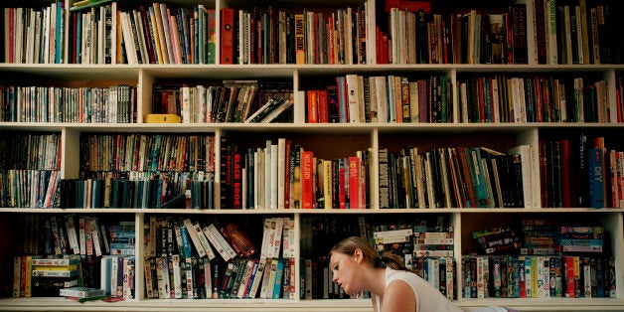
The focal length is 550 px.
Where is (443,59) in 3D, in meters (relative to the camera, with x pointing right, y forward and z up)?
(0.68, 2.85, 0.50)

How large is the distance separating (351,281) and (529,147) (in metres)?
1.25

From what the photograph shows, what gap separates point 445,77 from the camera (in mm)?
2936

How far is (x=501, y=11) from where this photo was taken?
3.20m

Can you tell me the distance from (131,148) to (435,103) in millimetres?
1637

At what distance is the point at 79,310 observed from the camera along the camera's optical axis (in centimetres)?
270

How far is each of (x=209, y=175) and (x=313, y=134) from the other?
634 millimetres

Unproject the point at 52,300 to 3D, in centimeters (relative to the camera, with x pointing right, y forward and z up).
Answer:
(-131, 277, -73)

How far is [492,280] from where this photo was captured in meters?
2.84

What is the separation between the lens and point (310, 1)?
2992mm

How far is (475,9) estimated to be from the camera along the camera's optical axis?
3.21 meters

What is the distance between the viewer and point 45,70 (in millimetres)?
2879

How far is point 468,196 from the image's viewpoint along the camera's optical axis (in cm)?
281

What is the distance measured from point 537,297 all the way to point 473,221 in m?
0.52

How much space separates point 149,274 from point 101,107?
91 centimetres

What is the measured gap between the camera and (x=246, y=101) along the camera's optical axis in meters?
2.89

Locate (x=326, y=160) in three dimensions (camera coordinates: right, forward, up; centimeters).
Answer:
(8, 304, -2)

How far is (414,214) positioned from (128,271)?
1541mm
